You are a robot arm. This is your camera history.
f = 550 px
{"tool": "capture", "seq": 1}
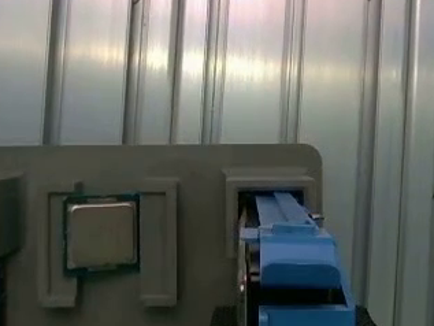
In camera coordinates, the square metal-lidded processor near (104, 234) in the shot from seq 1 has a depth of 10.4 inches.
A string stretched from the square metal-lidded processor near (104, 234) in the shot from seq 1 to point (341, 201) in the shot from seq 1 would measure 4.6 inches.
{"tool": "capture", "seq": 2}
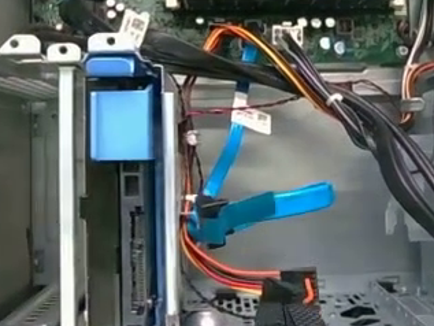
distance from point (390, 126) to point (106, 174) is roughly 5.9 inches
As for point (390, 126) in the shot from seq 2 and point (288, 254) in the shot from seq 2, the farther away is point (288, 254) in the shot from seq 2.
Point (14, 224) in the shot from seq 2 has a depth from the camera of 12.8 inches.
